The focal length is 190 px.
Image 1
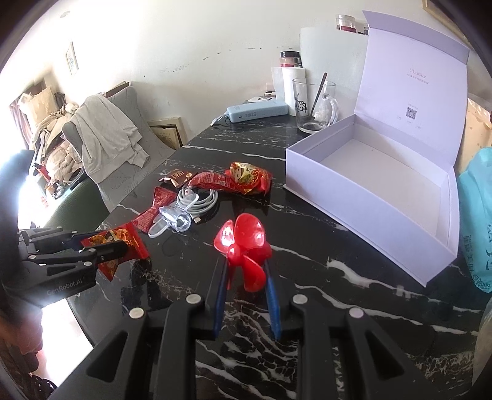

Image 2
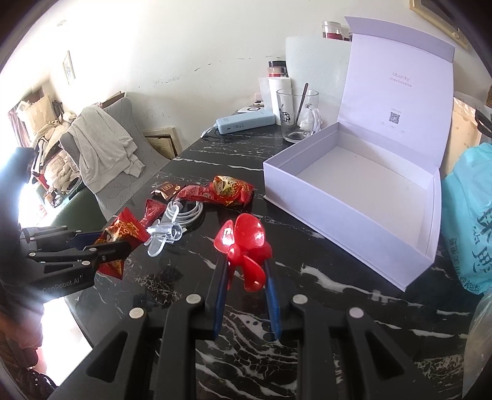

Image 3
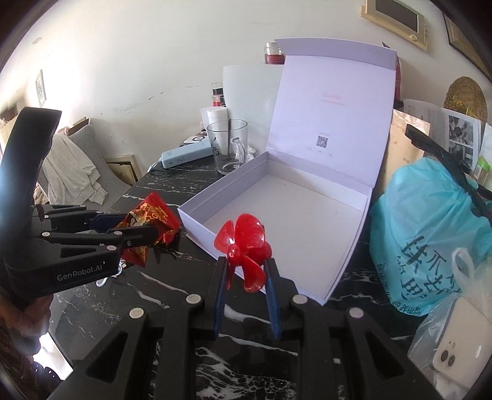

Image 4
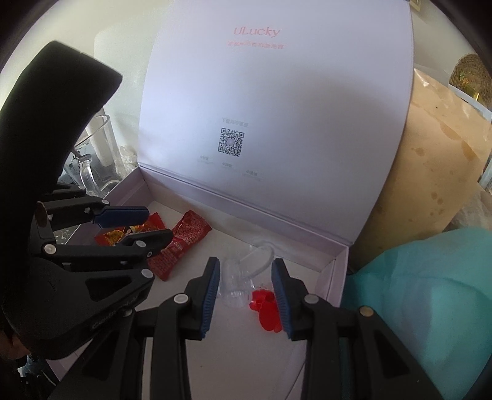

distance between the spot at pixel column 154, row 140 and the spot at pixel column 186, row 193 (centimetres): 6.2
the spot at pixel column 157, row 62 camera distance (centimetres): 12.3
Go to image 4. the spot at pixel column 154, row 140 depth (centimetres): 16.0
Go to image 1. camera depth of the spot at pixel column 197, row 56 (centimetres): 56.4
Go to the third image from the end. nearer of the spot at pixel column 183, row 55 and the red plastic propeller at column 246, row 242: red plastic propeller at column 246, row 242
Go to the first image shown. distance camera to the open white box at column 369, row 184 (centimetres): 23.0
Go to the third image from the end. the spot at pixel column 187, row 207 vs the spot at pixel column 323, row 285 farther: spot at pixel column 187, row 207
